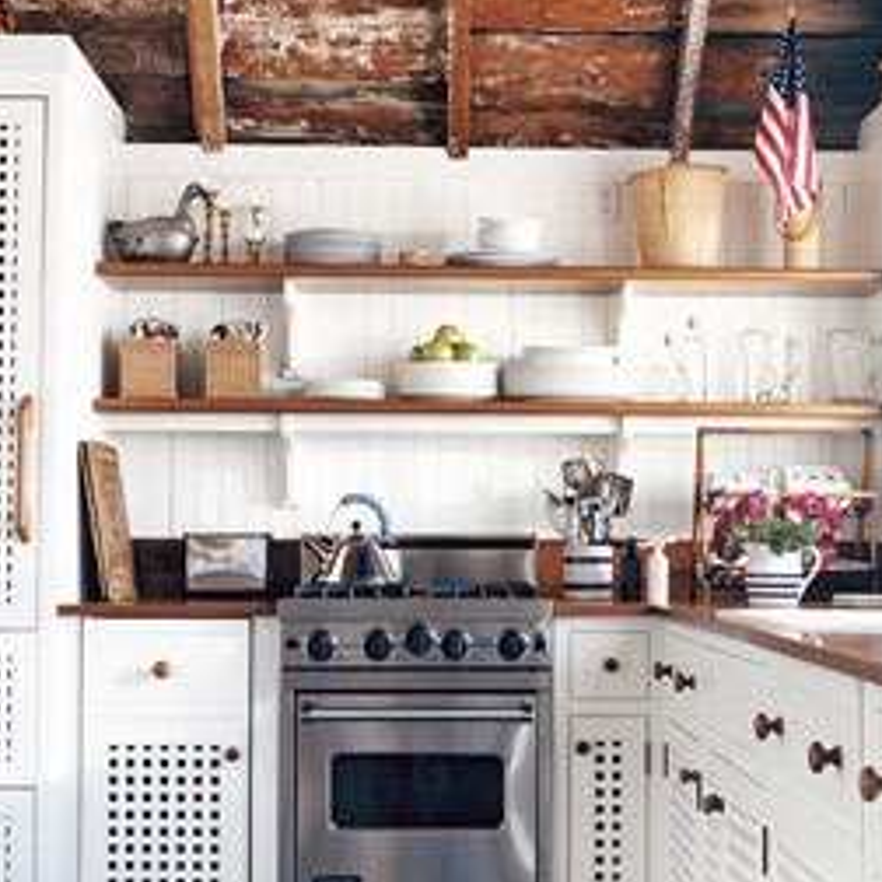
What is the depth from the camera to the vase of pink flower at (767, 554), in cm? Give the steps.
Edges: (708, 545), (837, 545)
Real size across the view ≈ 31.1 cm
Size in the image = 837 - 708 = 129 px
Focal length ≈ 1630 px
Depth = focal length * real size / size in the image = 1630 * 31.1 / 129 = 393.0 cm
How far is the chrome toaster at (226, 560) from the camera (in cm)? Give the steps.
Edges: (183, 563), (268, 563)
Real size across the view ≈ 22.6 cm
Size in the image = 268 - 183 = 85 px
Depth = focal length * real size / size in the image = 1630 * 22.6 / 85 = 433.4 cm
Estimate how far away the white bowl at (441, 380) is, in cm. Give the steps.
Edges: (396, 380), (497, 380)
Real size across the view ≈ 27.5 cm
Size in the image = 497 - 396 = 101 px
Depth = focal length * real size / size in the image = 1630 * 27.5 / 101 = 443.8 cm
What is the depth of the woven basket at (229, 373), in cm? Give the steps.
Edges: (234, 339), (234, 401)
Real size across the view ≈ 17.1 cm
Size in the image = 401 - 339 = 62 px
Depth = focal length * real size / size in the image = 1630 * 17.1 / 62 = 449.6 cm
